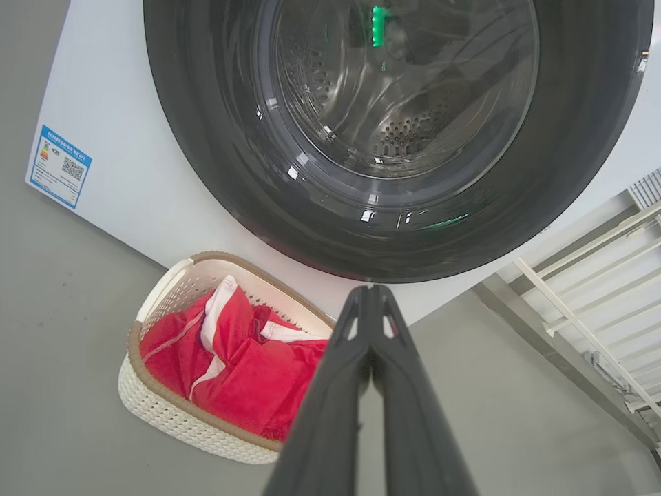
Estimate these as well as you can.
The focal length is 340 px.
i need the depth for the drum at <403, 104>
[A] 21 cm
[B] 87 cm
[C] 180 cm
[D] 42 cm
D
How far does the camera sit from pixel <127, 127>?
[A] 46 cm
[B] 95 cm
A
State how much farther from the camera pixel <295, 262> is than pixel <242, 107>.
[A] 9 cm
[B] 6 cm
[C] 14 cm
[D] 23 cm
C
